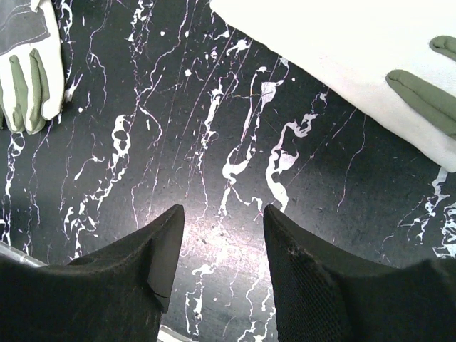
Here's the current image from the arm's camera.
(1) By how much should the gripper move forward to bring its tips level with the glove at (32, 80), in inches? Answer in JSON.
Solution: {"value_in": 8}
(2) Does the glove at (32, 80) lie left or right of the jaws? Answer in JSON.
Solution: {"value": "left"}
